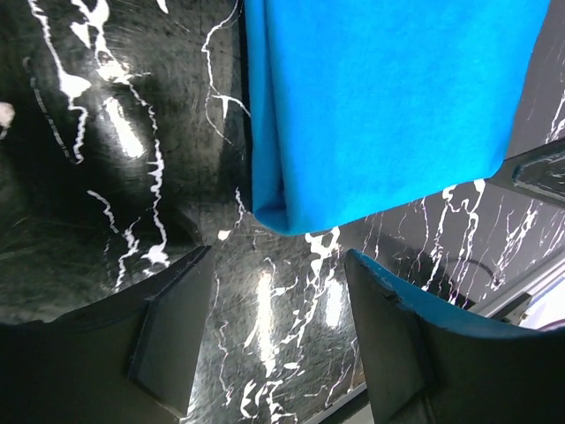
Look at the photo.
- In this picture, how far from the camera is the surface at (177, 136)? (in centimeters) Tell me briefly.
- Looking through the camera, the surface at (177, 136) is about 13.0 cm away.
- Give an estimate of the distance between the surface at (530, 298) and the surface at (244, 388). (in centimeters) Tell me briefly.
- Measured in 3D, the distance from the surface at (530, 298) to the surface at (244, 388) is 50.4 cm.
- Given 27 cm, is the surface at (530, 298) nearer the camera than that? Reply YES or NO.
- NO
